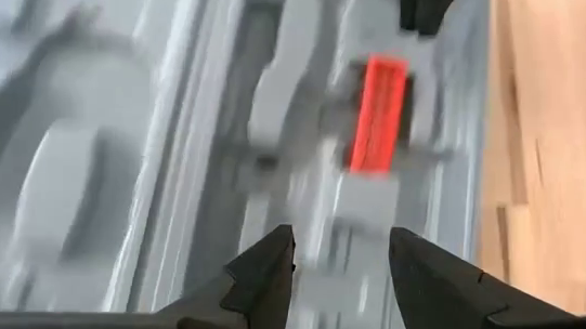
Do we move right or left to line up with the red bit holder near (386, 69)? Right
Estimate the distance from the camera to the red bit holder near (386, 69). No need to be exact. 17 cm
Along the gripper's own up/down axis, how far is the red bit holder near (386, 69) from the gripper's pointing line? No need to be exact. 5 cm up
